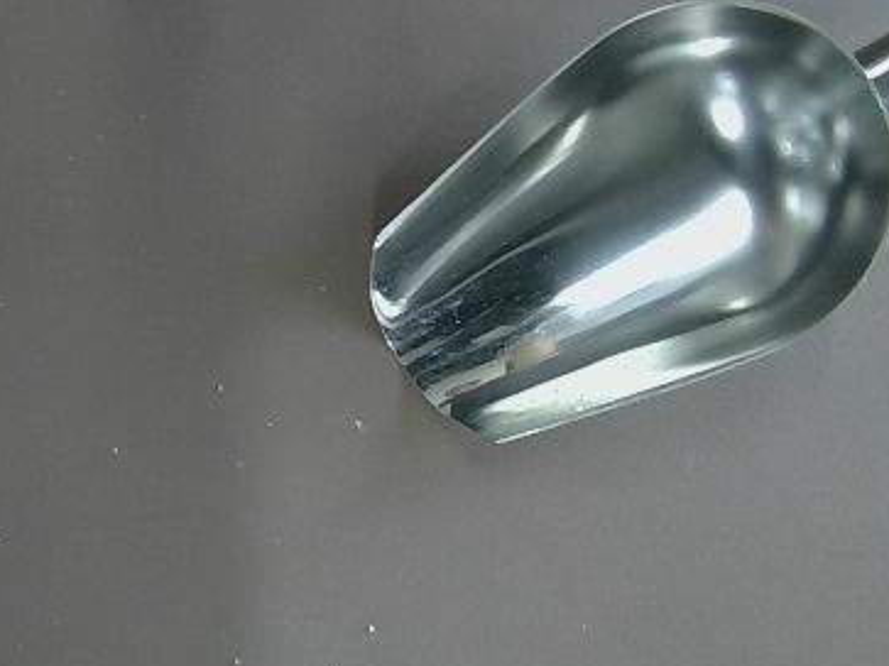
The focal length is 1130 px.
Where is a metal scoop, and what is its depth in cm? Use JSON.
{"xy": [682, 202], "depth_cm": 31.4}
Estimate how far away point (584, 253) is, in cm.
31.7
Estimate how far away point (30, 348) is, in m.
0.35
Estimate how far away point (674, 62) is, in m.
0.31
